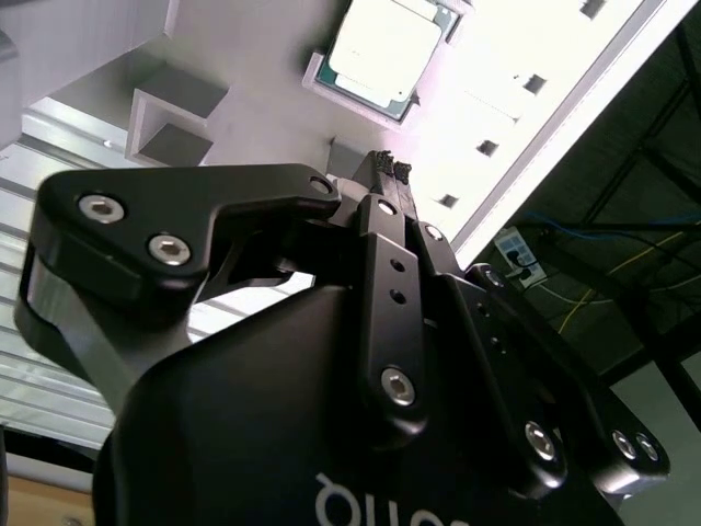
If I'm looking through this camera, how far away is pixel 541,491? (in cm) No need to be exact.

7

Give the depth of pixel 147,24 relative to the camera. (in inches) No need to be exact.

7

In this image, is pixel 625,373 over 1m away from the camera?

Yes

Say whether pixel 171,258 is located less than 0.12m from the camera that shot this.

Yes

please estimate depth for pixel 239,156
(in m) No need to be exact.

0.25

